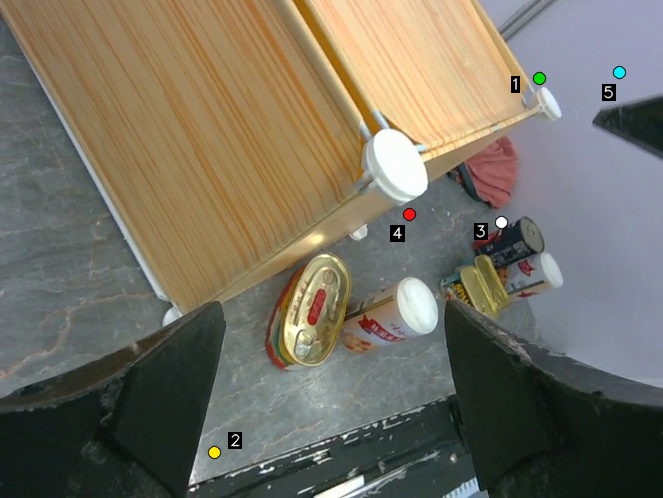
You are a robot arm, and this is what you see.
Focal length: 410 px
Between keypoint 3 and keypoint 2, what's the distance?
Around 82.3 cm.

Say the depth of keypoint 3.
Around 97.2 cm.

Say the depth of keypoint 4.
Around 72.2 cm.

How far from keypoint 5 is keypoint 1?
Around 15.9 cm.

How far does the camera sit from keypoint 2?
Around 38.3 cm.

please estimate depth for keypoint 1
Around 91.2 cm.

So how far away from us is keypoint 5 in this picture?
Around 79.7 cm.

